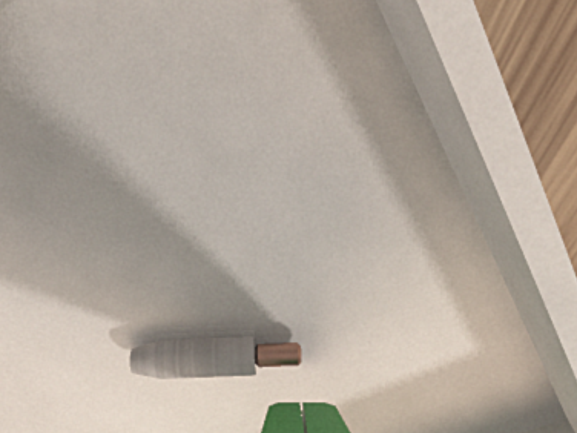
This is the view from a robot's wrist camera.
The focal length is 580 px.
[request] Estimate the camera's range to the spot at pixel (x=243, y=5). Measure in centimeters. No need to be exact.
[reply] 10 centimeters
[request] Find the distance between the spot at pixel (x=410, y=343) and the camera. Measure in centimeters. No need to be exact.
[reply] 14 centimeters
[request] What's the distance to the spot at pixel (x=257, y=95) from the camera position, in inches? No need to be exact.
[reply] 4 inches
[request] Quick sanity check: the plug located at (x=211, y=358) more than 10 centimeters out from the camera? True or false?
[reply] true
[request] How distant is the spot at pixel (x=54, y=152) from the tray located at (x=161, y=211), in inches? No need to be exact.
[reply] 1 inch
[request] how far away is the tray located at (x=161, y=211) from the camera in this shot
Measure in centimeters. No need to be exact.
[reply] 12 centimeters
